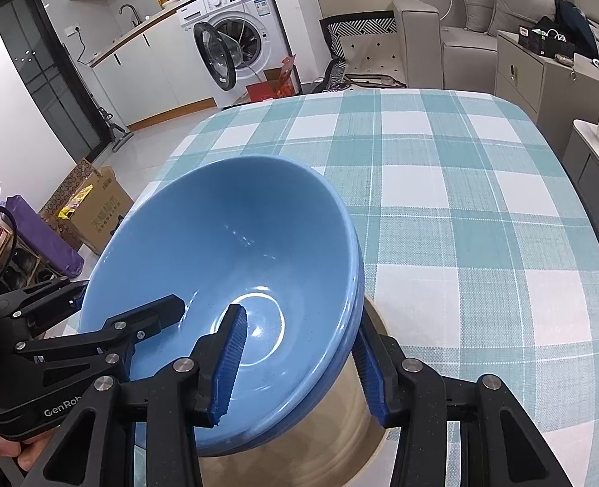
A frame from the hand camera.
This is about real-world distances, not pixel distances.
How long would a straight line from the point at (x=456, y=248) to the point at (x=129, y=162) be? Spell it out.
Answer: Two hundred eighteen centimetres
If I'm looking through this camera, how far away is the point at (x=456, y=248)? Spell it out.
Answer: Twenty-four centimetres
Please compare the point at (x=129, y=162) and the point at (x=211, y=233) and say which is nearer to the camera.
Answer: The point at (x=211, y=233)
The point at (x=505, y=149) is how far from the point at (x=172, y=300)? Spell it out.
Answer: Forty-three centimetres
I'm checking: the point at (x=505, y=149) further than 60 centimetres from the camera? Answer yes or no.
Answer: No
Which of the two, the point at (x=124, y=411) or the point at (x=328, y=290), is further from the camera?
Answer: The point at (x=328, y=290)
